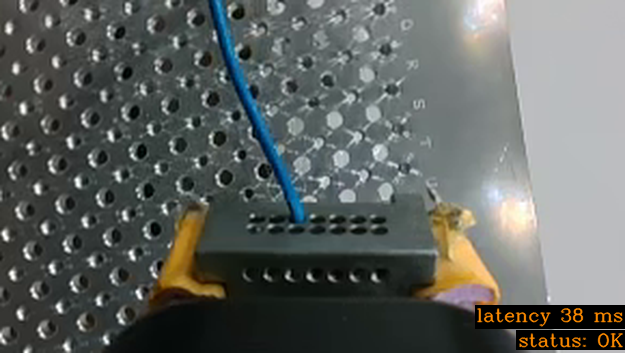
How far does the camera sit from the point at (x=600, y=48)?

35.4 cm

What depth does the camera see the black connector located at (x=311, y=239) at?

11.5 cm

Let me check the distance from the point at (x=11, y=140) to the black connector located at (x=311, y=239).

27.9 cm

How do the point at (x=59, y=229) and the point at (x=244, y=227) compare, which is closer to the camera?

the point at (x=244, y=227)

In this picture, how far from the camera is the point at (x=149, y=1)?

34.5 cm

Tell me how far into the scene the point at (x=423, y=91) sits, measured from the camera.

34.3 cm

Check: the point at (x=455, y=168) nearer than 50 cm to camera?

yes

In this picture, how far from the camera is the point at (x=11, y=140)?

34.3 cm

